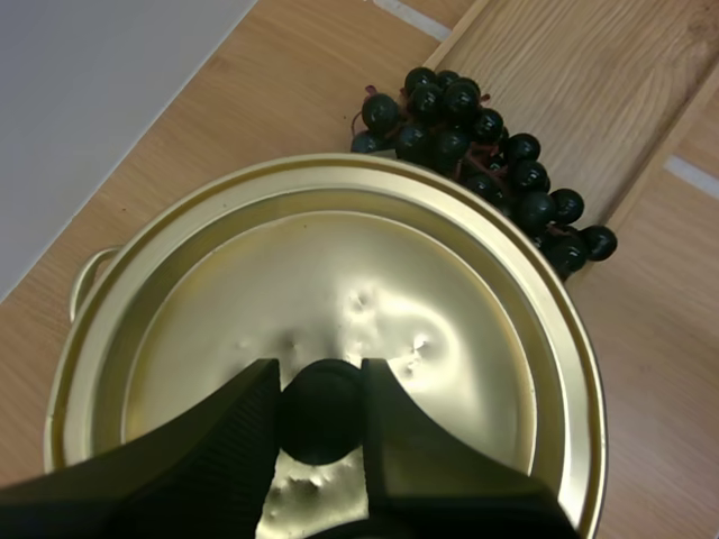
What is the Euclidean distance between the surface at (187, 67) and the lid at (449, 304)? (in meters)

0.291

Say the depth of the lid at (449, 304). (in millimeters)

149

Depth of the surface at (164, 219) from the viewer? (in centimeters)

14.7

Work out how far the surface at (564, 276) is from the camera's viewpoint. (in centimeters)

24.1

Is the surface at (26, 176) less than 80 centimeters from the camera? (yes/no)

yes

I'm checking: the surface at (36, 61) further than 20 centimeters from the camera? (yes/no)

yes

